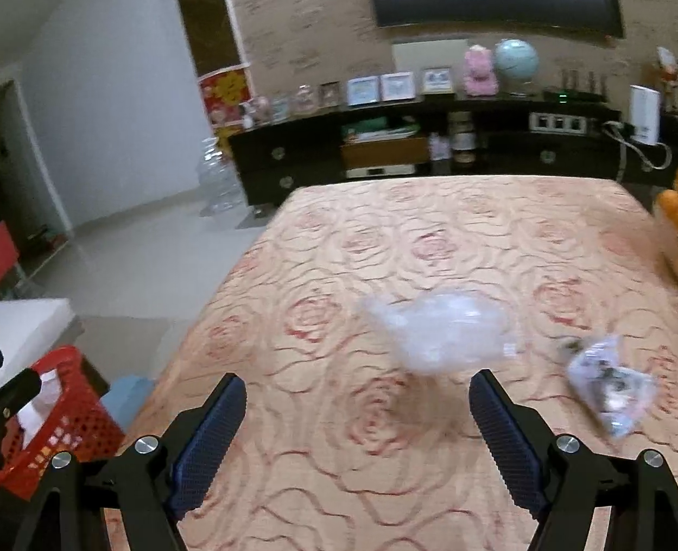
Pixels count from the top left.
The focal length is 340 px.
For my depth test, please say which of the point at <626, 342> and the point at <596, 126> is the farther object.
Options: the point at <626, 342> | the point at <596, 126>
Answer: the point at <596, 126>
How far off is the point at <245, 159> from whoever took this picture?
Options: 0.46 m | 0.82 m | 1.44 m | 2.55 m
Answer: 1.44 m
closest to cam between the point at <342, 70> and the point at <391, 182>?
Options: the point at <391, 182> | the point at <342, 70>
Answer: the point at <391, 182>
The point at <297, 25> — depth?
Options: 0.39 m | 1.39 m | 0.73 m
Answer: 1.39 m
